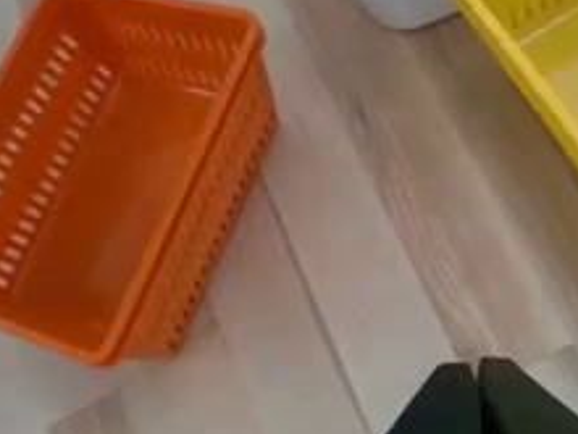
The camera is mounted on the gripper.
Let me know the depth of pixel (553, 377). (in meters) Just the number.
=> 0.326
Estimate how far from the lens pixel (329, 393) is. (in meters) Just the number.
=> 0.355
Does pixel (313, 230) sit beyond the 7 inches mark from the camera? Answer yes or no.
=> Yes
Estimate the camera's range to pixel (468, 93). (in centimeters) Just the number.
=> 38.6
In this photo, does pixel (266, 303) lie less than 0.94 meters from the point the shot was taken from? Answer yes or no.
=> Yes
